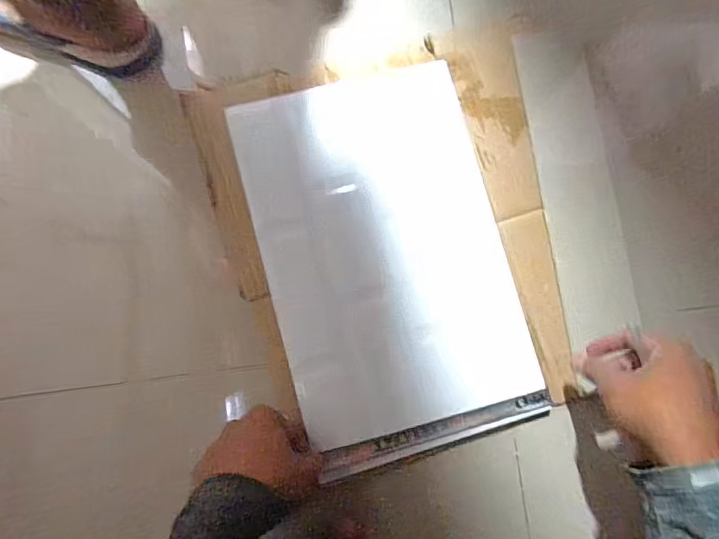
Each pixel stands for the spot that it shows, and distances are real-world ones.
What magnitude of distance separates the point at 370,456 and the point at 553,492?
0.200 meters

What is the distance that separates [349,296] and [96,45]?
362 millimetres

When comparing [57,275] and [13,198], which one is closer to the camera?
[13,198]

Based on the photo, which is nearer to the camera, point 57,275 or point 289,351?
point 289,351

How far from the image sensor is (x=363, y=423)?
44.0 cm

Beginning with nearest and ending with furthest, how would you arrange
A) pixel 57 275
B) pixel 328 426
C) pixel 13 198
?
pixel 328 426 < pixel 13 198 < pixel 57 275

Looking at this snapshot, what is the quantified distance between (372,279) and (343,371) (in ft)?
0.322

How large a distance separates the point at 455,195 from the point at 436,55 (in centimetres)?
16.5

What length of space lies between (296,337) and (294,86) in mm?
272

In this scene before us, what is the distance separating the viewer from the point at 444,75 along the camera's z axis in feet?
1.606

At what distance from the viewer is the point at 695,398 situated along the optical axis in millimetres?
318

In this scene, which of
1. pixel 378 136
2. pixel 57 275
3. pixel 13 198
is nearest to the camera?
pixel 378 136

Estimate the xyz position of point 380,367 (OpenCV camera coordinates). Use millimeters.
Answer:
(23, 100, 453)

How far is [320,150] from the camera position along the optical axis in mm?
479

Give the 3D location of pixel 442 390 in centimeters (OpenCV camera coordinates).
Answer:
(8.7, 12.5, 45.2)

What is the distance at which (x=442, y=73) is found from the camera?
0.491m

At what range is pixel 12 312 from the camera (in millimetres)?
578

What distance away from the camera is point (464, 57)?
1.640 feet

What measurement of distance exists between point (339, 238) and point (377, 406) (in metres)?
0.176

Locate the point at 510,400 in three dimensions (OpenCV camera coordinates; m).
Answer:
(0.158, 0.137, 0.452)

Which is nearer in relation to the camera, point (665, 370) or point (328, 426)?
point (665, 370)

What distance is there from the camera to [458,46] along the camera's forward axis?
501mm

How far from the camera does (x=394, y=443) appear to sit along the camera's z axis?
1.460 ft
